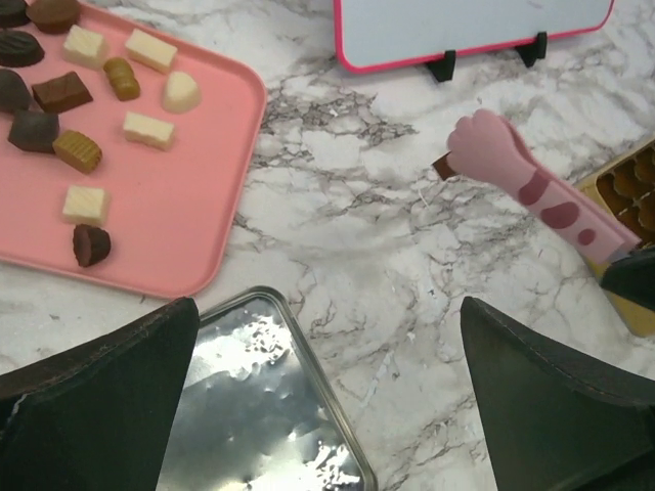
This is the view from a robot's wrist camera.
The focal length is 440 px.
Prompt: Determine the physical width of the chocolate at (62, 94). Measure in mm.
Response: 24 mm

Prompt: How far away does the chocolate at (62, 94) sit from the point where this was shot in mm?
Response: 326 mm

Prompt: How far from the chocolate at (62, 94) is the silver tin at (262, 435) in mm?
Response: 291 mm

